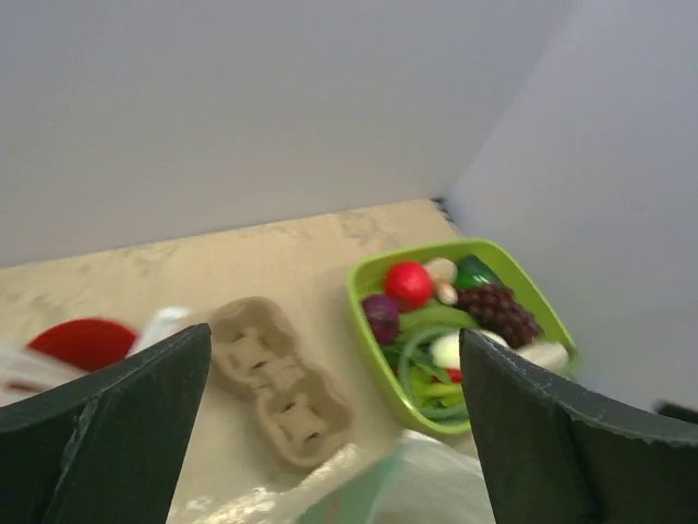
As for the surface at <120, 342> and the surface at <313, 370>, the farther away is the surface at <313, 370>.
Measured from the camera, the surface at <316, 498> is 49.4 cm away.
Checking the surface at <650, 49> against the surface at <549, 146>, the farther from the camera turns out to be the surface at <549, 146>.
The distance between the lens and the surface at <508, 63> is 71.1 cm.
The depth of the surface at <498, 226> is 87.4 cm.
